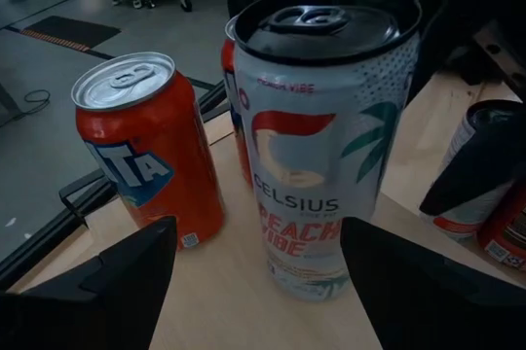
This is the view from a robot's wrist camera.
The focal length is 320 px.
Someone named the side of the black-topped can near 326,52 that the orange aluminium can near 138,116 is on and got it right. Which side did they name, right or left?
Left
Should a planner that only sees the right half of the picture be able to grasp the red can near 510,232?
Yes
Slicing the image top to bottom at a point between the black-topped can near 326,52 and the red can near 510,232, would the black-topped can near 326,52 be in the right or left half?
Left
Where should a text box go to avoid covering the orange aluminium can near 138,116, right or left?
Right
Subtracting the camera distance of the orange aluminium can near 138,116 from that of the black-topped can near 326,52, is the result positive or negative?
Negative
